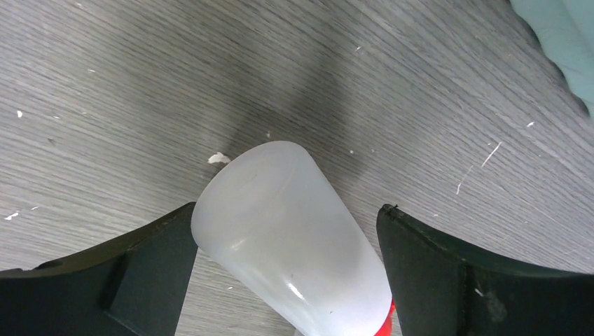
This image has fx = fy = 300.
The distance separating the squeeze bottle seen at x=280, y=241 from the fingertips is 29 millimeters.
